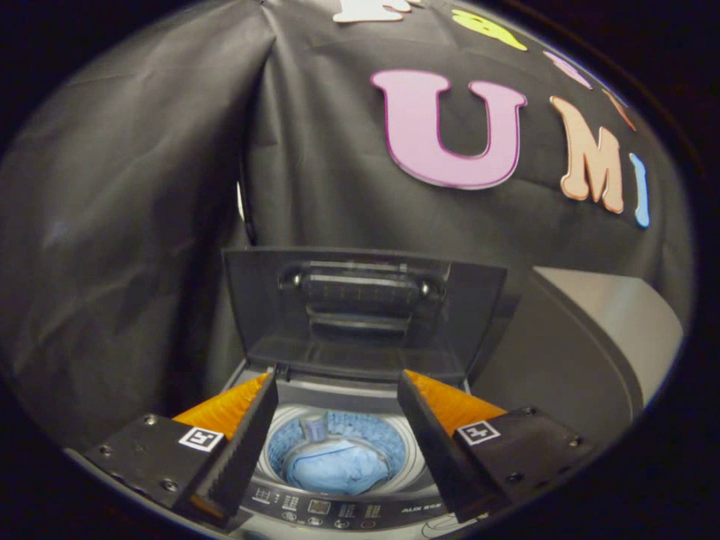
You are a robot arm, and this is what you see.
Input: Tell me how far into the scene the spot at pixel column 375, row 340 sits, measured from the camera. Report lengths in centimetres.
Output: 31.9 centimetres
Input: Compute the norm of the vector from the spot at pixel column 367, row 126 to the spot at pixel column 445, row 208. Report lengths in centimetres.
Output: 23.4 centimetres
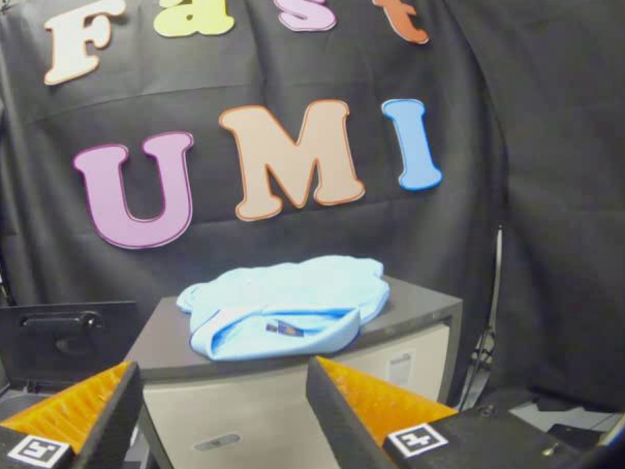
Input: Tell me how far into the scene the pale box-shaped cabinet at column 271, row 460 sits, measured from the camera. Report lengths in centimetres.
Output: 31.2 centimetres
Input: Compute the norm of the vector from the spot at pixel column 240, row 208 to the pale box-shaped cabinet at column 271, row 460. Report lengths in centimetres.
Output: 59.0 centimetres
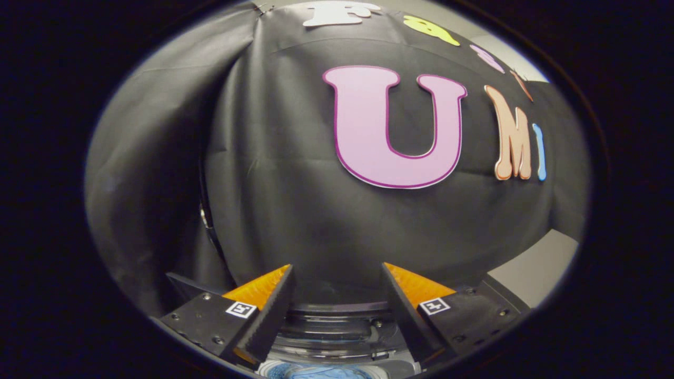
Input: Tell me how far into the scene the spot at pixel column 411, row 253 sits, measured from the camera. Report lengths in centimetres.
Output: 35.3 centimetres
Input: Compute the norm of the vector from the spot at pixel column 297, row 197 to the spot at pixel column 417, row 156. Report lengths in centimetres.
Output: 25.1 centimetres
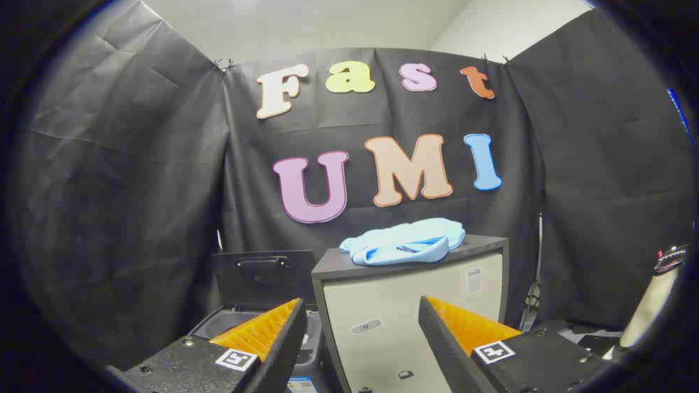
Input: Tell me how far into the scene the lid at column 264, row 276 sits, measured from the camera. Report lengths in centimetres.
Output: 62.5 centimetres
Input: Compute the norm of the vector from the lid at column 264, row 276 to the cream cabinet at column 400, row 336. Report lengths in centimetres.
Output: 45.3 centimetres
